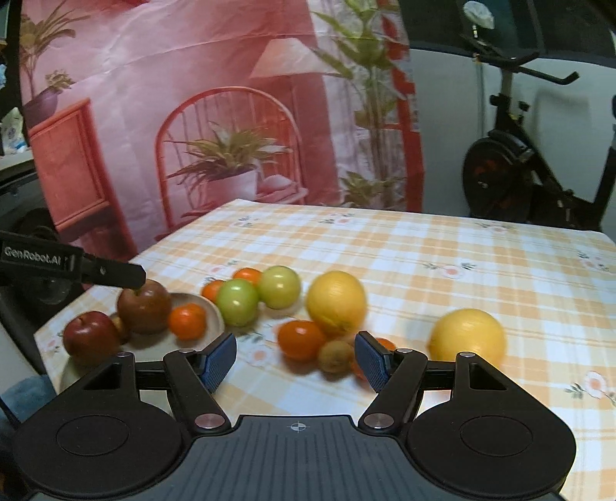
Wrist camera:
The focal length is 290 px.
Verify: pixel (x=85, y=383) has smaller depth from the camera than the kiwi located at (x=335, y=357). True or false?

true

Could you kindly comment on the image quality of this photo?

The photo is reasonably bright and clear, though slightly soft and grainy.

How distant is pixel (x=433, y=61) from pixel (x=492, y=92)? Give it in cm. A rough figure will do. Tell me briefly.

Looks like 40 cm.

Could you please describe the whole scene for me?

Assorted fruit in red, green, orange, yellow and brown is spread out in front of the camera, with some of it on a pale dish at the left. Behind it hangs a pinkish-red backdrop printed with a chair, a lamp and plants, and a black exercise bike stands at the right. Dark gripper parts are visible along the bottom edge and at the left.

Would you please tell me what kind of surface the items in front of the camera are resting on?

They are on a table covered with a yellow-and-white checked cloth with small floral motifs.

